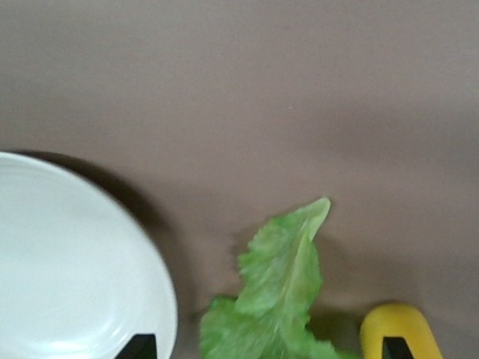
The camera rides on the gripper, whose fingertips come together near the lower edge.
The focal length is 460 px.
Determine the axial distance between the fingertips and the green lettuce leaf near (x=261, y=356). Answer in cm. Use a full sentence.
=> In the gripper's forward direction, the gap from the tips to the green lettuce leaf near (x=261, y=356) measures 13.7 cm.
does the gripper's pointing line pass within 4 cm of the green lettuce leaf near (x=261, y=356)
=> no
